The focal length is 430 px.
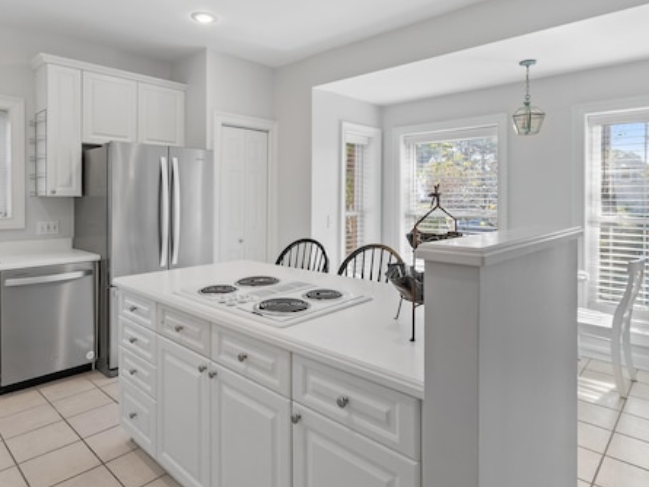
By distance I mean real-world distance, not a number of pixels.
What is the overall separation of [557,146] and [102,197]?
3898mm

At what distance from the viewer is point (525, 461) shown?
50.2 inches

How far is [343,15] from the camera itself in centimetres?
319

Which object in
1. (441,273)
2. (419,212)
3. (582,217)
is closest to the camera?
(441,273)

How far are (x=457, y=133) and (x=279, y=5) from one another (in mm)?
2410

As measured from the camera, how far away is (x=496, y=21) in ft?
9.56

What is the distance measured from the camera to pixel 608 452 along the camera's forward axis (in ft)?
8.05

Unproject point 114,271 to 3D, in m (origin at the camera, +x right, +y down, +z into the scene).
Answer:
(-1.62, 0.21, 3.25)

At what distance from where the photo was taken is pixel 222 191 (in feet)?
13.3

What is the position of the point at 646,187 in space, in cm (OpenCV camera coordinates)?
(266, -48, 362)

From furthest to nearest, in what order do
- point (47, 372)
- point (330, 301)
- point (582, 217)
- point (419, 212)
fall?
point (419, 212)
point (582, 217)
point (47, 372)
point (330, 301)

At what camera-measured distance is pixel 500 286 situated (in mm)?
1049

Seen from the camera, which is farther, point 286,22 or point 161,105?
point 161,105

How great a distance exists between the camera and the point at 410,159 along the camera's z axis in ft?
16.4

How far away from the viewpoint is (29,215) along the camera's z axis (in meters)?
3.46

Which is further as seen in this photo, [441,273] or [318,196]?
[318,196]

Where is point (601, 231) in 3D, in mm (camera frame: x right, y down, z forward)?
(2418, -121, 3844)

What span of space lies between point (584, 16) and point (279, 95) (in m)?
2.81

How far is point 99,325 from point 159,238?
2.71 feet

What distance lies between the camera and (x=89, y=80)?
339 cm

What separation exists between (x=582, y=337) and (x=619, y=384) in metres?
0.82

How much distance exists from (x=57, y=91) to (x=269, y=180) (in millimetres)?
2045

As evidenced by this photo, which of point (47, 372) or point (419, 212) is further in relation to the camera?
point (419, 212)
